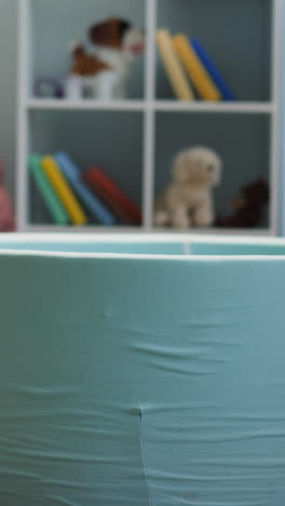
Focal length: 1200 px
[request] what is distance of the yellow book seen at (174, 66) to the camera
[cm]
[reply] 328.5 cm
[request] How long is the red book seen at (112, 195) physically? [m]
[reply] 0.212 m
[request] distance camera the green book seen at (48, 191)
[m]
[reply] 3.311 m
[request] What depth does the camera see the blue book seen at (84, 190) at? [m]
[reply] 3.318 m
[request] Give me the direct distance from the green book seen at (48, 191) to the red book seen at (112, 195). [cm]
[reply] 18.3 cm
